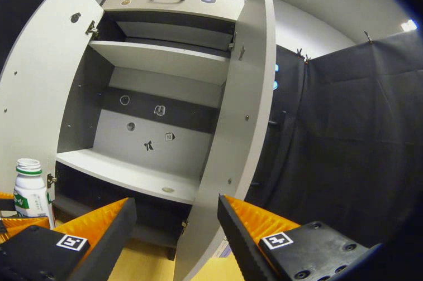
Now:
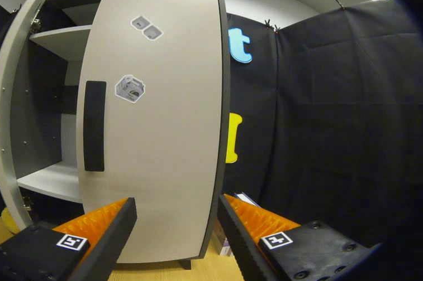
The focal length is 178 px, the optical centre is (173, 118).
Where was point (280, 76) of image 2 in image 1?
[302, 106]
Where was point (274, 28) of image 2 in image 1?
[305, 58]
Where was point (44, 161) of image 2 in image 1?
[79, 144]
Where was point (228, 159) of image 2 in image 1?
hidden
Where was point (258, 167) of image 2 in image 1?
[264, 190]
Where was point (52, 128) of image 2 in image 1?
[91, 119]
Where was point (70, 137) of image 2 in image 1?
[104, 130]
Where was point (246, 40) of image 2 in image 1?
[276, 69]
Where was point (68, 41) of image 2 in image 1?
[122, 52]
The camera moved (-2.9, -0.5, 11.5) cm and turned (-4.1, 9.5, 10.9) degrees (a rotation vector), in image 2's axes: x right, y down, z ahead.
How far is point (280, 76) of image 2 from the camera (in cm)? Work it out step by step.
Match in image 1: (302, 106)
Lens distortion: too large to triangulate
Depth by eye: about 95.0 cm
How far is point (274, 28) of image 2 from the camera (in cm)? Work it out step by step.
Match in image 1: (305, 58)
Lens distortion: too large to triangulate
Depth by eye: about 96.4 cm
